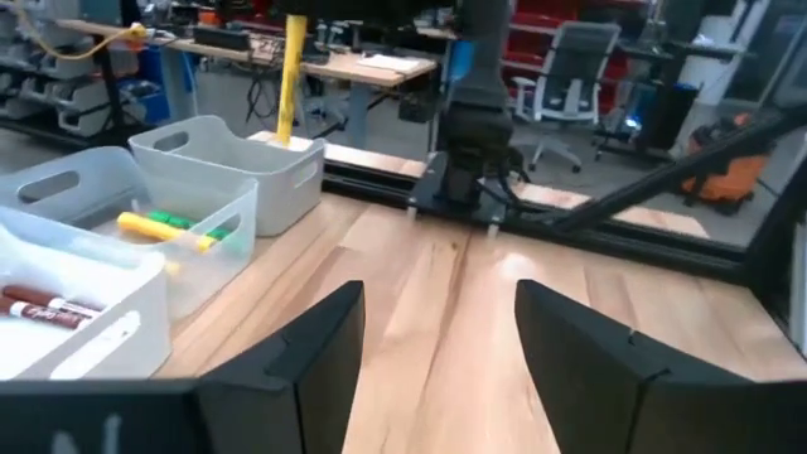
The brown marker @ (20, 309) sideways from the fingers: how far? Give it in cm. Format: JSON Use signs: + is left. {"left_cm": 31.2}
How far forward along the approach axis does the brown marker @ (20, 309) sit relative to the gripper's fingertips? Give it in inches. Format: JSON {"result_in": 7.0}
